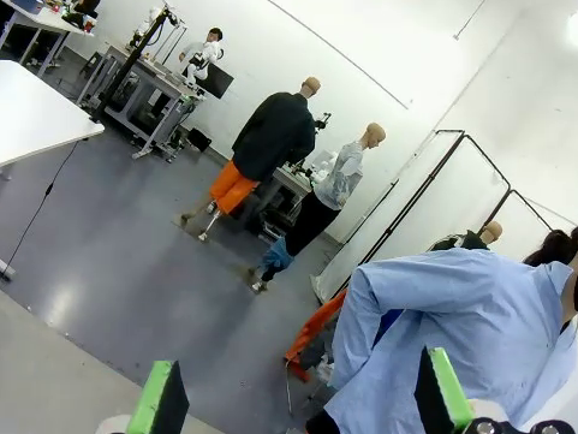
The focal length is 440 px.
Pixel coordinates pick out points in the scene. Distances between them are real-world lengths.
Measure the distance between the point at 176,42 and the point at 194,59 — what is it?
2.755 ft

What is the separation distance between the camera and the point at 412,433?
2.559 ft

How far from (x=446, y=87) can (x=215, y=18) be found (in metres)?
3.389

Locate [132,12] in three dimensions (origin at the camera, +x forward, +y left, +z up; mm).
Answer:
(5600, 2236, 3004)

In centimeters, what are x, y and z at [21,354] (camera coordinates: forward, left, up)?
(152.4, 112.2, -57.0)

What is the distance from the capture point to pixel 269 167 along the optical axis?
11.565ft

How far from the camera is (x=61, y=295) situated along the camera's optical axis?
6.623 ft

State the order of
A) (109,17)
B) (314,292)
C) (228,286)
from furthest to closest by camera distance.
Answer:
1. (109,17)
2. (314,292)
3. (228,286)

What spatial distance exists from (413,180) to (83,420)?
400.6 centimetres

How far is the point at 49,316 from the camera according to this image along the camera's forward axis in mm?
1837

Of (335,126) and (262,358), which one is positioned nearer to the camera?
(262,358)

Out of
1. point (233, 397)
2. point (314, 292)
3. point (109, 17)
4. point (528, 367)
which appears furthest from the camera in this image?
point (109, 17)

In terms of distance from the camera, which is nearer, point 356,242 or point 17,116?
point 17,116

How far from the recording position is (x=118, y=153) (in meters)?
4.132

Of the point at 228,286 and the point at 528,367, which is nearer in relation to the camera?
the point at 528,367

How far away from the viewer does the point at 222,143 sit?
627.5 cm

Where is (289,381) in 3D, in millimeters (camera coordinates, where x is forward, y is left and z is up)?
(2837, -7, -1123)

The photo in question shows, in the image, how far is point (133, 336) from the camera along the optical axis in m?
2.172

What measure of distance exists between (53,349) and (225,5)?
5331mm

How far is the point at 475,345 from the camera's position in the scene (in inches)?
29.77

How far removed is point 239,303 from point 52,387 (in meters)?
1.895

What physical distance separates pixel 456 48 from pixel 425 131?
4.260 ft

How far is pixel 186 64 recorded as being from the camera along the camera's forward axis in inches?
200.46
